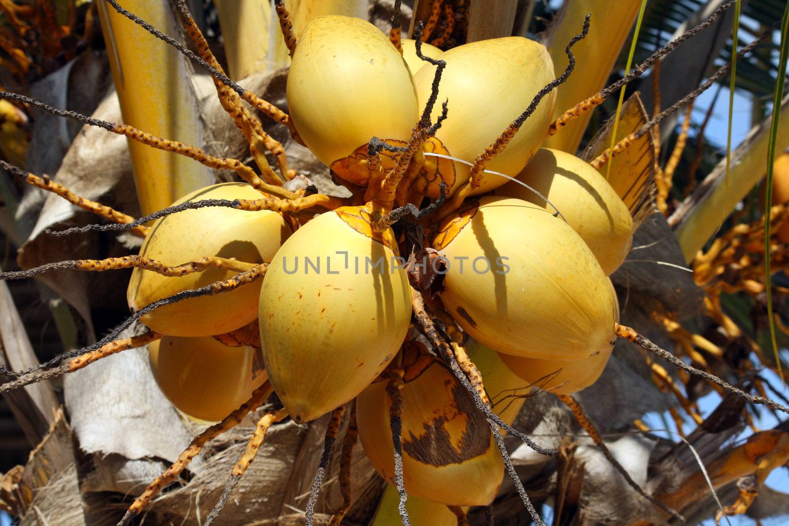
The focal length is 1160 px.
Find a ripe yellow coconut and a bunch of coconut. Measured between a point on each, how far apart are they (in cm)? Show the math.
Ripe yellow coconut: at (332, 312), depth: about 109.1 cm
Bunch of coconut: at (369, 296), depth: about 109.9 cm
Difference in the image plane: about 3.7 cm
Depth difference = 109.9 - 109.1 = 0.8 cm
Total distance = sqrt(difference in the image plane^2 + depth difference^2) = sqrt(3.7^2 + 0.8^2) = 3.8 cm
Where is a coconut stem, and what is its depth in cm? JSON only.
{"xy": [219, 203], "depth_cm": 113.2}
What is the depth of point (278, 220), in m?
1.243
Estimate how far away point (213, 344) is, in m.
1.340
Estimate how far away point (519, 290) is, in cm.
114.0
